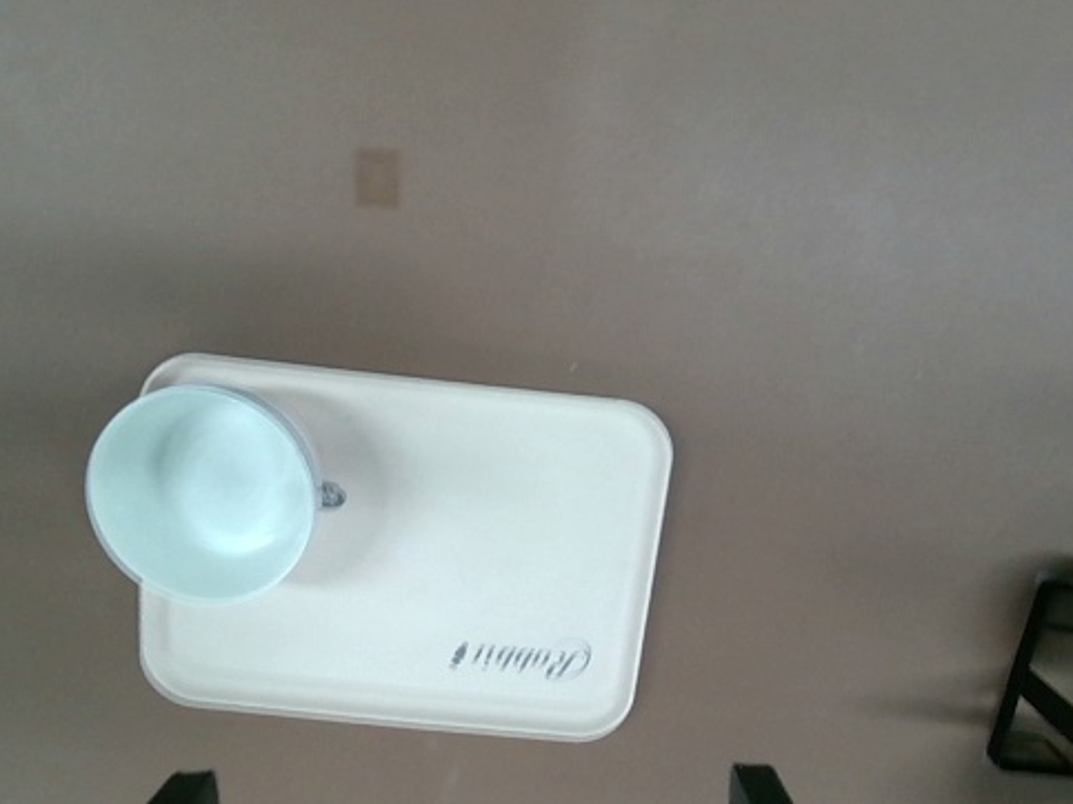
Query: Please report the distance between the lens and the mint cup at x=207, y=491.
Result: 49.7 cm
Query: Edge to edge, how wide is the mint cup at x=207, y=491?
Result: 12.1 cm
